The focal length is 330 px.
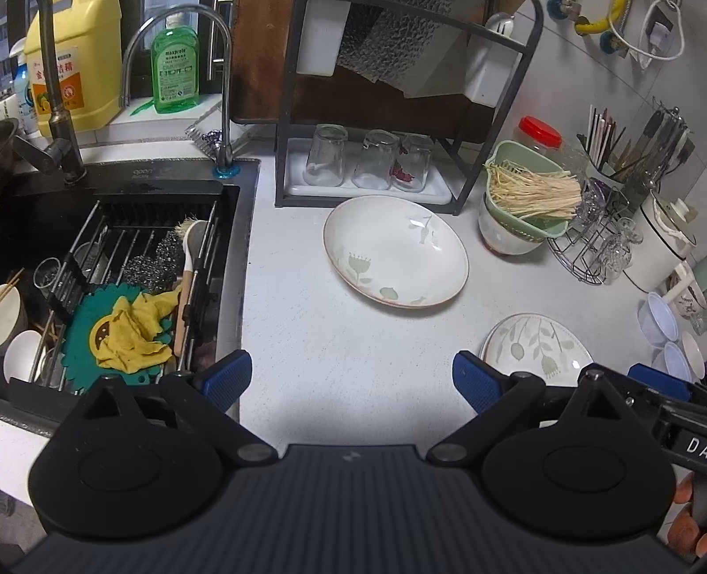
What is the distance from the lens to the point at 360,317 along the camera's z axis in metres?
0.36

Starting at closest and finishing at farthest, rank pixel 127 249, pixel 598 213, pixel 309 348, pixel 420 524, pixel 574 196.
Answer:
pixel 420 524
pixel 309 348
pixel 574 196
pixel 127 249
pixel 598 213

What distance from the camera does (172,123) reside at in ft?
1.58

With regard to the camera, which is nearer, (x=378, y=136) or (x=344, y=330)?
(x=344, y=330)

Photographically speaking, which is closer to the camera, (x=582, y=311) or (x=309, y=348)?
(x=309, y=348)

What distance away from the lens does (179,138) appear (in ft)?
1.65

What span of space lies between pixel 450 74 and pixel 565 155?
33.6cm

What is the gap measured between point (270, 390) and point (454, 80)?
415 mm

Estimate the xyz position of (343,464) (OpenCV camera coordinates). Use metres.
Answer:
(-0.002, 0.036, 0.056)

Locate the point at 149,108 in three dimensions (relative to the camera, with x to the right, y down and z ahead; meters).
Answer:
(-0.391, -0.325, 0.486)

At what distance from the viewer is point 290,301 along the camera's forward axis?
35.5cm

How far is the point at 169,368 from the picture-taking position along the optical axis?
1.145 ft

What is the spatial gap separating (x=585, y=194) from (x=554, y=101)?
0.683ft

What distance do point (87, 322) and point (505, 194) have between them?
23.92 inches

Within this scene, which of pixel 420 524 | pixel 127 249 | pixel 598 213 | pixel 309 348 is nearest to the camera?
pixel 420 524

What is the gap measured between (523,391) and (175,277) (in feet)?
1.42

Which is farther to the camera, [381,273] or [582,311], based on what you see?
[582,311]

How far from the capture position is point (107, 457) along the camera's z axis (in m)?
0.05

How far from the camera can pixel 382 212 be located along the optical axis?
444mm

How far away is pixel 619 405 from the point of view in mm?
69

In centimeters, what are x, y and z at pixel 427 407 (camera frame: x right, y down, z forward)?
(7.5, 13.0, 30.9)

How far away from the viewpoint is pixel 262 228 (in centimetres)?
41.4

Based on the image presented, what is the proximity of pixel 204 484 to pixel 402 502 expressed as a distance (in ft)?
0.12
